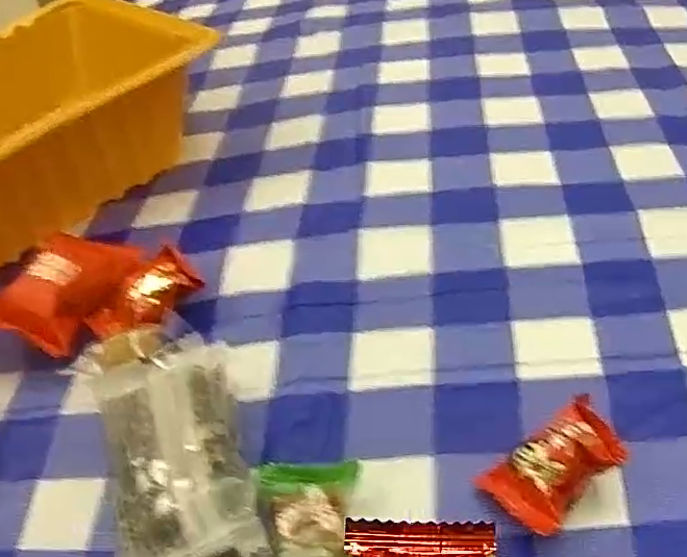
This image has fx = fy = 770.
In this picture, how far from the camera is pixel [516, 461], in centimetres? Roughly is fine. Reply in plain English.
The distance from the camera to pixel [516, 461] is 21 centimetres.
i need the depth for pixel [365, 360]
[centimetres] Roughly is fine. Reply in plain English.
Along the camera's viewing axis, pixel [365, 360] is 26 centimetres out.
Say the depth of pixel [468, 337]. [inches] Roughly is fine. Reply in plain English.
Measured from the camera, pixel [468, 337] is 10 inches away.
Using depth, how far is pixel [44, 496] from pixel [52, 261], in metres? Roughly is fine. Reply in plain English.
Between pixel [44, 496] and pixel [52, 261], the distance is 0.10 metres.
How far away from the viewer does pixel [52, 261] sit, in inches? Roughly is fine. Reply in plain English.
The camera sees pixel [52, 261] at a depth of 12 inches.
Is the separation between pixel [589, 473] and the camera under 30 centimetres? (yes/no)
yes
